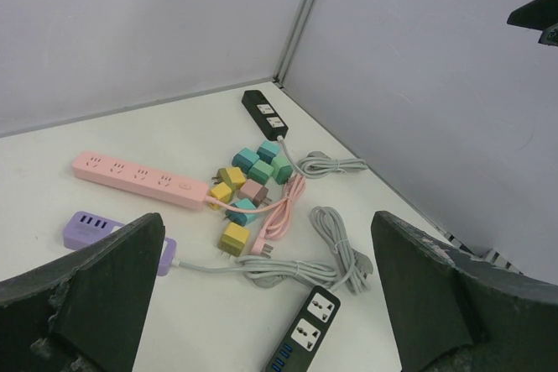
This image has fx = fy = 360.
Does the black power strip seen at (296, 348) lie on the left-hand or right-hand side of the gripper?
right
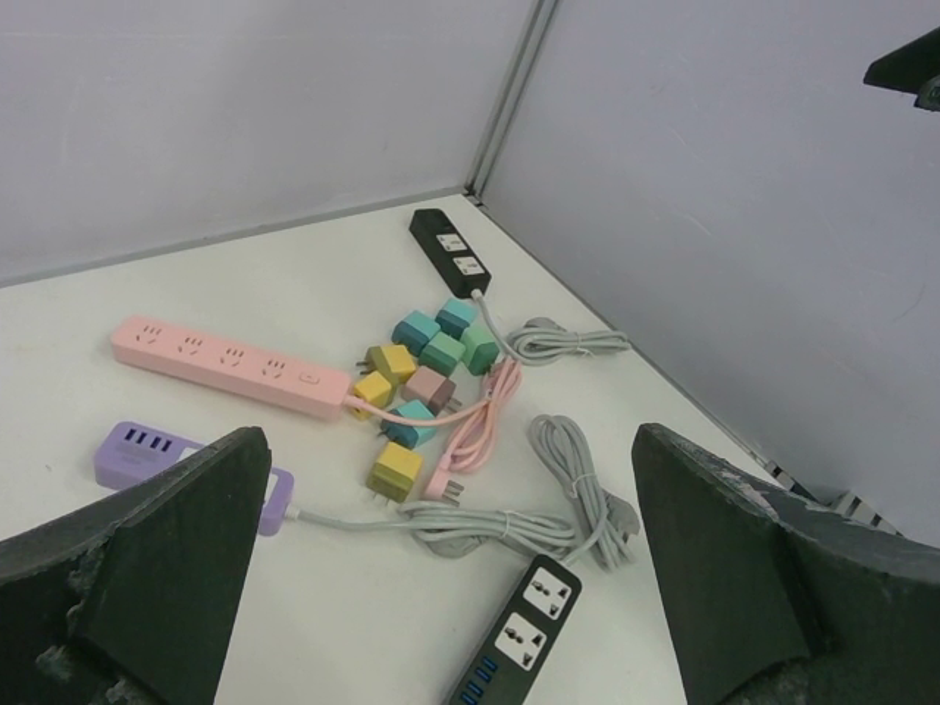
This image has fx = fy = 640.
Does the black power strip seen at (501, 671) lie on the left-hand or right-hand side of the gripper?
right
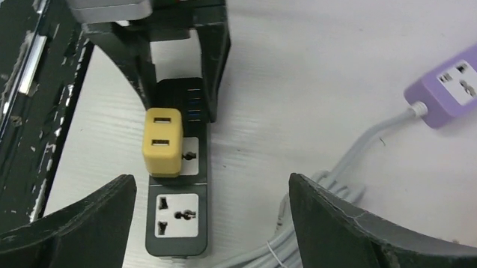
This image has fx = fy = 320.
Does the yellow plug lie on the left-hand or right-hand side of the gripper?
left
